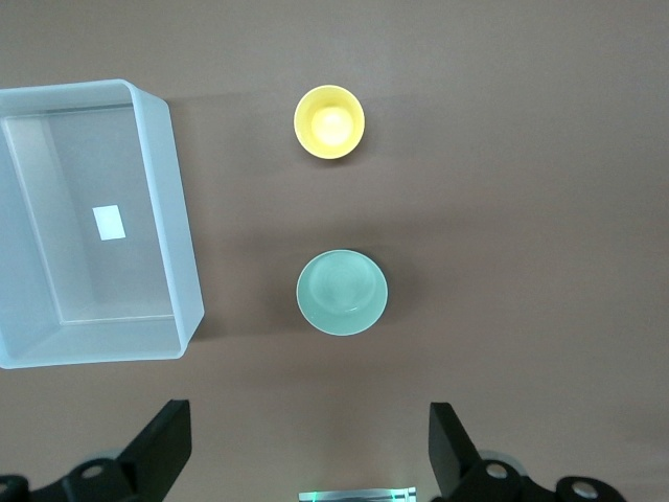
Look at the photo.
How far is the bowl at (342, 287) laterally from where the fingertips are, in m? right 0.016 meters
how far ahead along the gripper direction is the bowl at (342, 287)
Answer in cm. approx. 41.3 centimeters
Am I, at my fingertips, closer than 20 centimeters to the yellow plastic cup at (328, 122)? no
